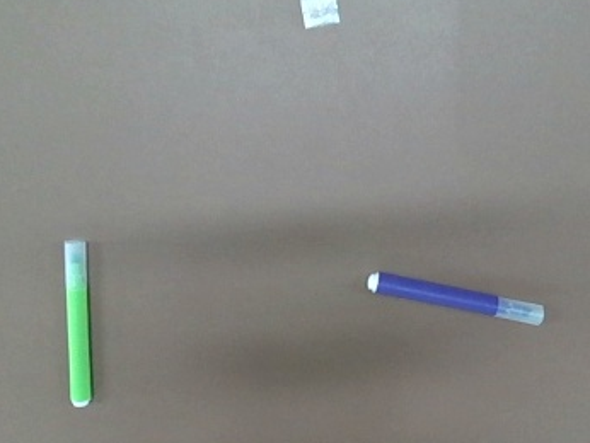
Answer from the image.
3D distance between the small white paper scrap near 318,2 and the purple pen near 454,297 ... 226 mm
depth reading for the green pen near 79,322 ... 503 mm
the green pen near 79,322 / pixel 266,143 distance ... 197 mm
pixel 454,21 depth (from camera) ... 453 mm
the purple pen near 454,297 z distance from camera ... 480 mm
pixel 253,69 z distance from camera ... 467 mm
distance camera to pixel 348,126 ... 470 mm
